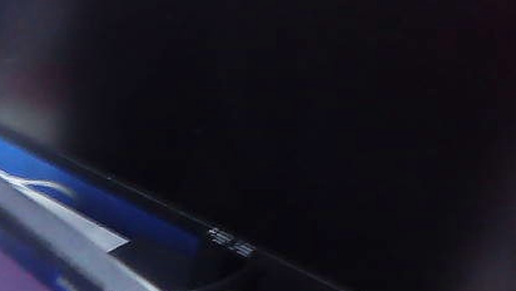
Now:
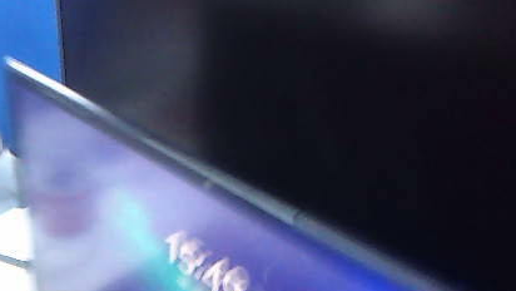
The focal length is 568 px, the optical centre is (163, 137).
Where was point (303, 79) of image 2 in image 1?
[128, 1]
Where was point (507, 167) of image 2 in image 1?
[347, 103]
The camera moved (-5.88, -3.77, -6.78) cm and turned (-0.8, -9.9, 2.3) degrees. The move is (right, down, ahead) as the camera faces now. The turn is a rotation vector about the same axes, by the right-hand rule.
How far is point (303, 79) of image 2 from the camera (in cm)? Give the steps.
Match in image 1: (128, 1)
Lens distortion: small
Without the rotation = (128, 1) rotated by (0.8, 9.9, -2.3) degrees = (221, -8)
Parallax in y = -8 − 79 = -87 px
Pixels from centre = -8 − 137 = -145 px
Depth = (focal length × move down − pixels from centre × move ahead) / parallax = (568 × (-3.77) − (-145) × (-6.78)) / (-87) = (-2141.36 − 983.1) / (-87) = -3124.46 / (-87) = 35.9 cm
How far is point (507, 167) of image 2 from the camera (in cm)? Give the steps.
Match in image 1: (347, 103)
Lens distortion: small
Without the rotation = (347, 103) rotated by (0.8, 9.9, -2.3) degrees = (461, 82)
Parallax in y = 82 − 167 = -85 px
Pixels from centre = 82 − 137 = -55 px
Depth = (focal length × move down − pixels from centre × move ahead) / parallax = (568 × (-3.77) − (-55) × (-6.78)) / (-85) = (-2141.36 − 372.9) / (-85) = -2514.26 / (-85) = 29.6 cm
